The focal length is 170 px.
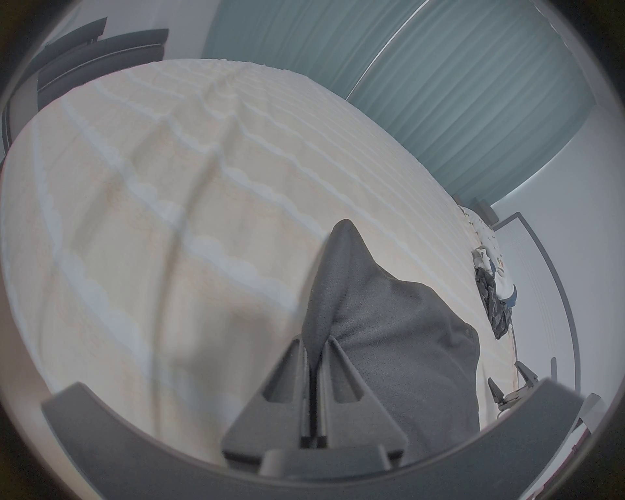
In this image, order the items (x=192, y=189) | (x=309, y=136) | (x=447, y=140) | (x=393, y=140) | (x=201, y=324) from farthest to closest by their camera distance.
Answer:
(x=447, y=140), (x=393, y=140), (x=309, y=136), (x=192, y=189), (x=201, y=324)

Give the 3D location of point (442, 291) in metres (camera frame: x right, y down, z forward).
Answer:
(0.226, 0.072, 0.243)

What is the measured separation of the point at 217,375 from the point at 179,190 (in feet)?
0.424

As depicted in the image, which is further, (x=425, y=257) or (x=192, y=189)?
(x=425, y=257)

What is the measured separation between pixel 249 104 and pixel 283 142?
0.405ft

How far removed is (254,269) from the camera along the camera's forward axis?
0.364 feet

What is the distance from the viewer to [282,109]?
27.1cm

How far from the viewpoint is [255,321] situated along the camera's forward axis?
96mm

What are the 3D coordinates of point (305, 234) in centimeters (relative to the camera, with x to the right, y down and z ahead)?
(-0.5, -1.4, 15.0)

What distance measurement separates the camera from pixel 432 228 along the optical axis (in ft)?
1.186

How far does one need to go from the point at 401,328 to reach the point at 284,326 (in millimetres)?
111

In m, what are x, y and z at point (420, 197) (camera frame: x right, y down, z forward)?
(0.319, -0.154, 0.434)

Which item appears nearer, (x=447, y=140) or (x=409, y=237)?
(x=409, y=237)

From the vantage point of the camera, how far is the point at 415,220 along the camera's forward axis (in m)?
0.315

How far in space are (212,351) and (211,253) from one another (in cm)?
6.0

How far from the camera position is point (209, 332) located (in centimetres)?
8.0

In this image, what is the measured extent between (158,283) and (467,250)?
84.5 cm

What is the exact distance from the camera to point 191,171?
11.8 cm

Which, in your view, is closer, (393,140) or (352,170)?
(352,170)

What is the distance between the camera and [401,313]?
0.147 m

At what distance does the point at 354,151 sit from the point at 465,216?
4.093ft

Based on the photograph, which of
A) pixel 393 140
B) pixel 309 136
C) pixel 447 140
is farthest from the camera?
pixel 447 140

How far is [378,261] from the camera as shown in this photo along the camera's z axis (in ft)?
0.606
